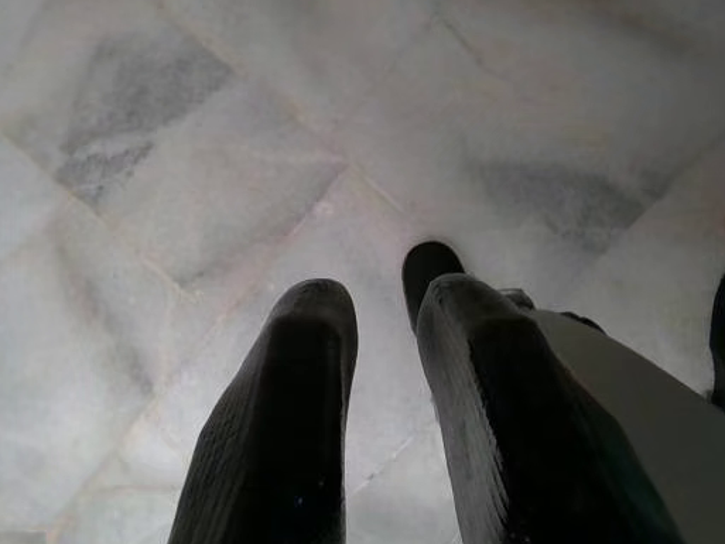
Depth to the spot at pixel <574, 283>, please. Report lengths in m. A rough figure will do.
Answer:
0.65 m
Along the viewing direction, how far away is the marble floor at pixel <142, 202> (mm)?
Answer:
699 mm
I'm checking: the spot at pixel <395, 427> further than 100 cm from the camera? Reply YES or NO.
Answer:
NO
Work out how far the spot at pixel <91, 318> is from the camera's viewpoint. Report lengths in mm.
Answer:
711 mm
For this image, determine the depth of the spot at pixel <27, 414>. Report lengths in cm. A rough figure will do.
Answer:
72 cm
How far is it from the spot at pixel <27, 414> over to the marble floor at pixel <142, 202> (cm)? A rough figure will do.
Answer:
31 cm
